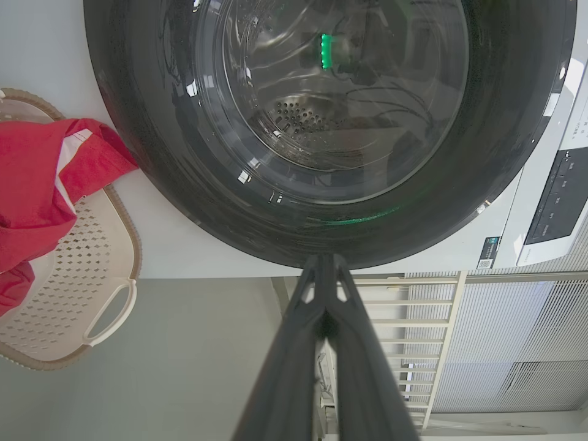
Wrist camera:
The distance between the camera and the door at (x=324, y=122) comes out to 38.2 centimeters.
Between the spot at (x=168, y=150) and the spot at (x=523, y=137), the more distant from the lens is the spot at (x=168, y=150).
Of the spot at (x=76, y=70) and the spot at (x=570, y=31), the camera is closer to the spot at (x=570, y=31).
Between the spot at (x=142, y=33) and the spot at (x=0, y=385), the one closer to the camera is the spot at (x=142, y=33).
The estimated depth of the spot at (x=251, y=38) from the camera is 34.5 centimeters.
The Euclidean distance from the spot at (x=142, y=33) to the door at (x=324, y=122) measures 21.5 centimeters.
